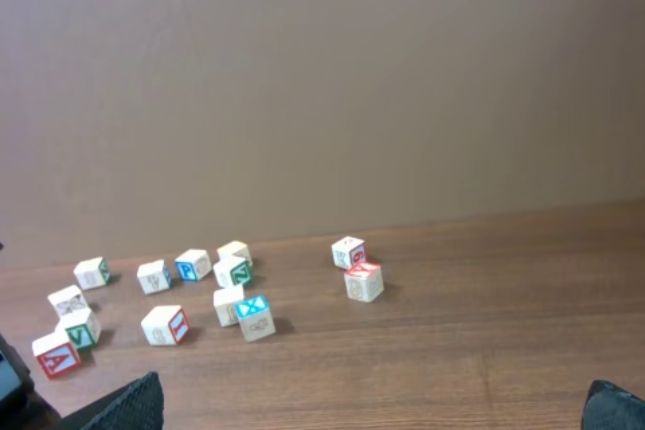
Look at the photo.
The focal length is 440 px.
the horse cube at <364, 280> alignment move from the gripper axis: left 1.1 centimetres and down 15.6 centimetres
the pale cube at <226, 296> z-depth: 46.0 centimetres
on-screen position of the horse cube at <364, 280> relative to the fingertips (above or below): above
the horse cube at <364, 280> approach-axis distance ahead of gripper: 32.8 centimetres
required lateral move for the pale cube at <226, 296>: left
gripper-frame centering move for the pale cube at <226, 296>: left 15.8 centimetres and down 17.3 centimetres
